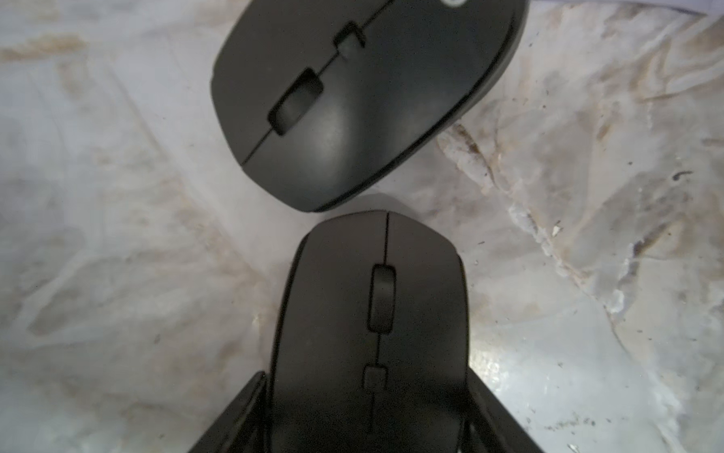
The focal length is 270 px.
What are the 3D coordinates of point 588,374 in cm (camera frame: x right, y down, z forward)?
(8.7, 5.3, 10.5)

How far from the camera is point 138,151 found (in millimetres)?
91

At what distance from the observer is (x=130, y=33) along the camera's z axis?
0.291ft

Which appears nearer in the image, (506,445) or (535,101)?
(506,445)

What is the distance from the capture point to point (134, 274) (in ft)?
0.30

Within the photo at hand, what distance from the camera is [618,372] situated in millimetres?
106

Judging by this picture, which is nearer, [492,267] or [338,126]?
[338,126]

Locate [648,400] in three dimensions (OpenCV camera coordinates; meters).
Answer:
(0.112, 0.063, 0.107)

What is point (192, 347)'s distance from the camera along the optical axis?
9.6 cm

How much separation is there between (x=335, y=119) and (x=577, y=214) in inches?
3.70

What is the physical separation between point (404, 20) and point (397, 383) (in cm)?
8.4

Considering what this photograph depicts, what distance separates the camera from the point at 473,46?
0.222 ft

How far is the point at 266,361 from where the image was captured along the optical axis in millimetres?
97

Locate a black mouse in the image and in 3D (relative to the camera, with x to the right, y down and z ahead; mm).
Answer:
(376,313), at (4, 22, 73)

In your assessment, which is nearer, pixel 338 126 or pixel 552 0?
pixel 338 126

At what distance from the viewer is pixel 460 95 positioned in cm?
7.1

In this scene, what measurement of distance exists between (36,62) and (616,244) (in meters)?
0.21

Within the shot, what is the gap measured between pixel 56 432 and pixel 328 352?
110 millimetres
